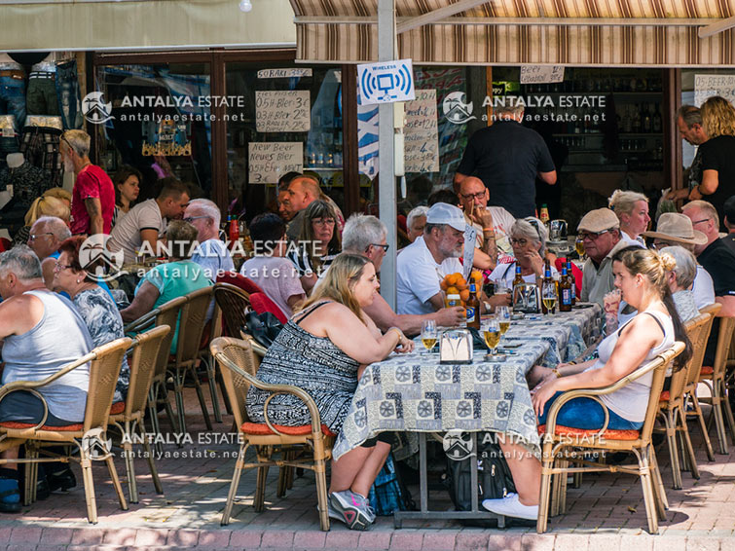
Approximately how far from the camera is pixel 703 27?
1749 centimetres

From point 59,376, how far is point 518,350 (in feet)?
7.02

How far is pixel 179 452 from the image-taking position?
1437cm

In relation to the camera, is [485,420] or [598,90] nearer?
[485,420]

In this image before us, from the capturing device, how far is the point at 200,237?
17836 mm

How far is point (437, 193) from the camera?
1895 cm

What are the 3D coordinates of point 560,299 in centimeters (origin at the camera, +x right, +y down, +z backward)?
(121, 15, -1470)

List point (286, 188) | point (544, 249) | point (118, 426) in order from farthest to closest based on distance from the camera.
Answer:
point (286, 188)
point (544, 249)
point (118, 426)

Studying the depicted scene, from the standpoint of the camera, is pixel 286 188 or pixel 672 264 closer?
pixel 672 264

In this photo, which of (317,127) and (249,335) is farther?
(317,127)

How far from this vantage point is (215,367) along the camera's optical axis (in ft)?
54.8

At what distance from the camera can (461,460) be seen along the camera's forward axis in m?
10.6

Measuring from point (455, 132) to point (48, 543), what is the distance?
11819 mm

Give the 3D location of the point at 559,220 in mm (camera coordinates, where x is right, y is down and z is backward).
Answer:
(1729, -496, -21090)

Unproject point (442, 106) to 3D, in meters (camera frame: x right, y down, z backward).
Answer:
(0.71, -1.59, -22.00)

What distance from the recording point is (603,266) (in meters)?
15.3

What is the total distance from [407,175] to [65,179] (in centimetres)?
338

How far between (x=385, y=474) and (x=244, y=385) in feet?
2.68

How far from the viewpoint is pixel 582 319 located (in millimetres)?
13726

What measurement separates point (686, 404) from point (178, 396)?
3.19 meters

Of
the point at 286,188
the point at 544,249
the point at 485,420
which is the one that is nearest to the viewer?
the point at 485,420

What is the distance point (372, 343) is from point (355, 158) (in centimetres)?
1106

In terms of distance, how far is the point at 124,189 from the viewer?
21.8 metres
